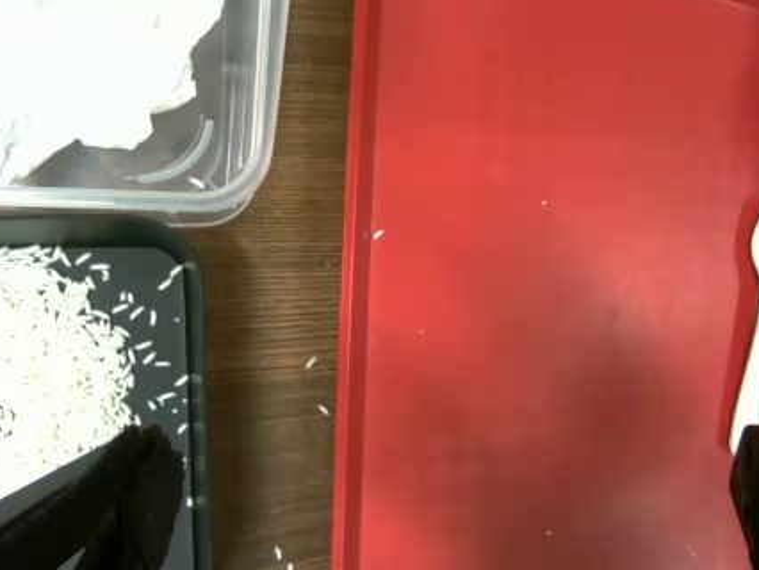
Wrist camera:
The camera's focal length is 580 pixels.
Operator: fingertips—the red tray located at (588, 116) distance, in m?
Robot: 0.255m.
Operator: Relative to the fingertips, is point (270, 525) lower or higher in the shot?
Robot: Lower.
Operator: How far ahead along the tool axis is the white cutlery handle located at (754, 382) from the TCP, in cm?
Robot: 20.2cm.
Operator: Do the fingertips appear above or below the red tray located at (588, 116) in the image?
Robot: Below.
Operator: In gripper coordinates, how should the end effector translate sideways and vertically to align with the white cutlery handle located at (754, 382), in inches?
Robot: Right 7.0in; down 5.8in.
